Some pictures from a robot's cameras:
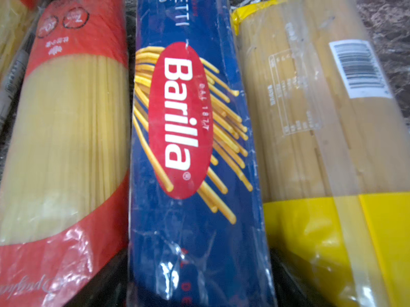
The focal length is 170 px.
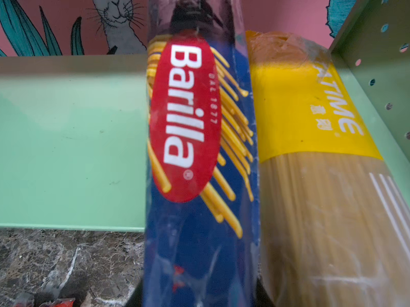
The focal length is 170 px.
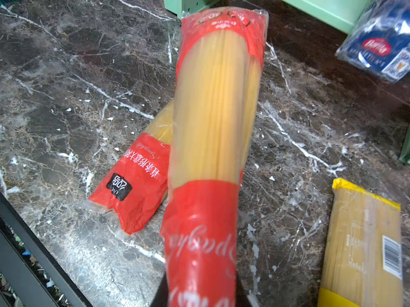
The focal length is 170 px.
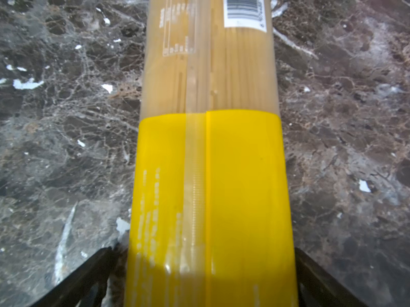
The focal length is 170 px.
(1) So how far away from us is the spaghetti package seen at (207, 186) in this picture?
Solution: Roughly 7.4 cm.
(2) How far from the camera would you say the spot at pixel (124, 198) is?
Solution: Roughly 10.4 cm.
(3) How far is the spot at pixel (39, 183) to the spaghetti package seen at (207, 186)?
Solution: Roughly 11.0 cm.
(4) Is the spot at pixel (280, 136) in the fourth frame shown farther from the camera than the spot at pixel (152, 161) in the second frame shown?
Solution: Yes.
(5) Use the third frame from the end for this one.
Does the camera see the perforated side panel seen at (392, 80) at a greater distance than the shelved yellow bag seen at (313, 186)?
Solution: Yes.
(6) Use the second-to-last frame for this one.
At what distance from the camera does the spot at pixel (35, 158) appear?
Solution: Roughly 23.8 cm.
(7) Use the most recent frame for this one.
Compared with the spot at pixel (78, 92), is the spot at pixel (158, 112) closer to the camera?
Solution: Yes.
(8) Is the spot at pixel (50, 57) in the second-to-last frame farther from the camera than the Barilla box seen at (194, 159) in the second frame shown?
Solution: Yes.
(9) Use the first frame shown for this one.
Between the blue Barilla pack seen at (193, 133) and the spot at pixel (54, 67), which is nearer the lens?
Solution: The blue Barilla pack seen at (193, 133).
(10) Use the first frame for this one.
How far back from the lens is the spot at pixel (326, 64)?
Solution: Roughly 10.7 cm.
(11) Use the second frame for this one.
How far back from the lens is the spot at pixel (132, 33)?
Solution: Roughly 32.4 cm.
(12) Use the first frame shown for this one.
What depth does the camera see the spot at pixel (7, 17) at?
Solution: Roughly 14.4 cm.
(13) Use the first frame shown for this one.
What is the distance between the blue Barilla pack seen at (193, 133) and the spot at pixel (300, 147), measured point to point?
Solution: Roughly 5.9 cm.
